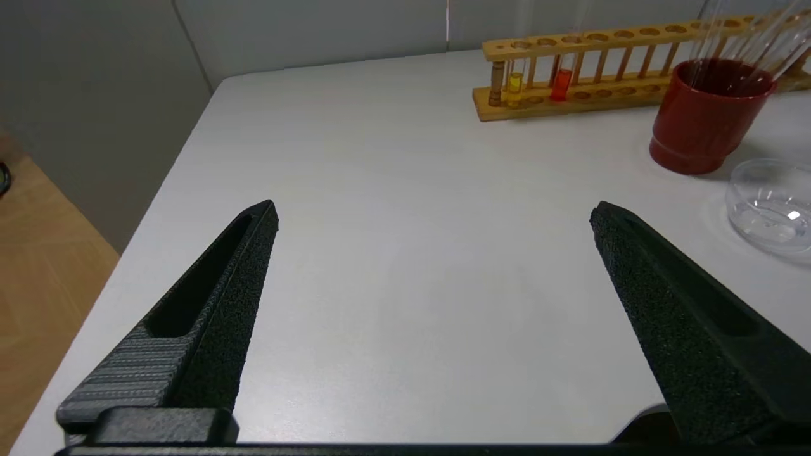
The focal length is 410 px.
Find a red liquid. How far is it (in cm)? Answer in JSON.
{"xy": [564, 73], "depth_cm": 48.9}
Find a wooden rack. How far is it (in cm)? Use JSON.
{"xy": [600, 90], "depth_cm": 51.8}
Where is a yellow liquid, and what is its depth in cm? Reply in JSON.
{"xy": [516, 76], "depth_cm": 51.8}
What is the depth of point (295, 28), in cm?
64.7
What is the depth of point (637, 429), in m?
0.258
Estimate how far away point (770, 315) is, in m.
0.308
